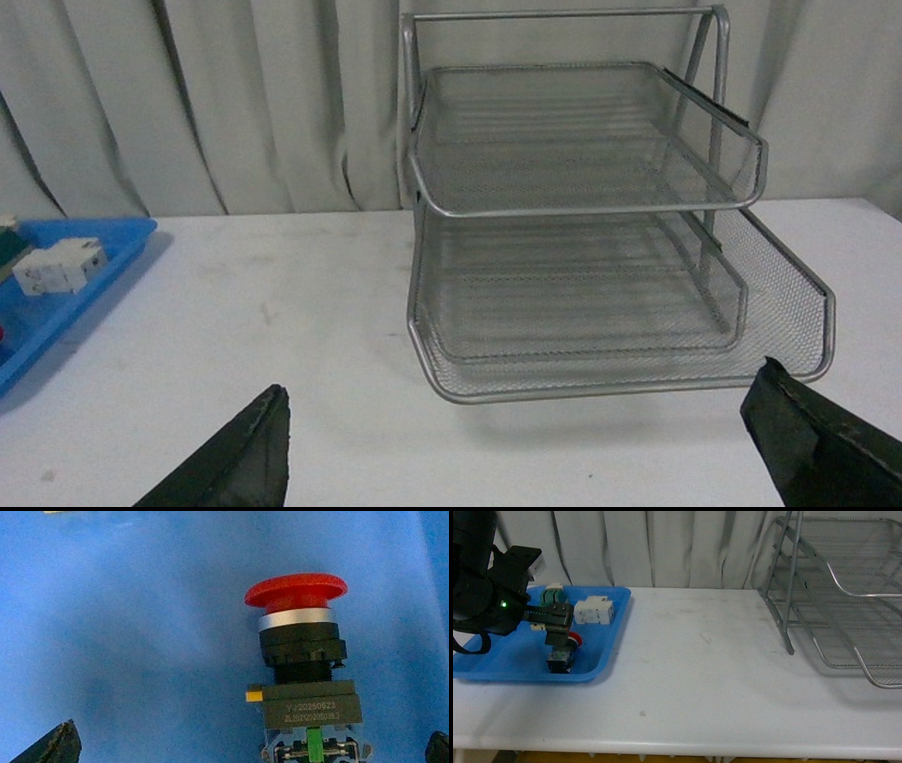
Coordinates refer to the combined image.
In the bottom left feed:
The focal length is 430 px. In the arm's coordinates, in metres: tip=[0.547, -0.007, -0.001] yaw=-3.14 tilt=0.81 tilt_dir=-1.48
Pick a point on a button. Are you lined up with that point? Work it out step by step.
Button: at (309, 706)
Going straight down, the gripper lands at: (242, 742)
Gap right in the picture: about 0.023 m
Gap up in the picture: about 0.011 m
Picture right, in the arm's axes = (cos(yaw), sin(yaw)) = (cos(-3.14), sin(-3.14)) = (-1.000, -0.002)
Picture up, in the arm's axes = (-sin(yaw), cos(yaw)) = (0.002, -1.000)
Move = gap right * picture right + gap up * picture up = 0.023 * (-1.000, -0.002) + 0.011 * (0.002, -1.000) = (-0.023, -0.011) m
Goal = tip + move = (0.547, -0.007) + (-0.023, -0.011) = (0.524, -0.018) m
Distance to move = sqrt((-0.023)^2 + (-0.011)^2) = 0.025 m
Lined up (within 0.02 m)? 0.025 >= 0.02, so no
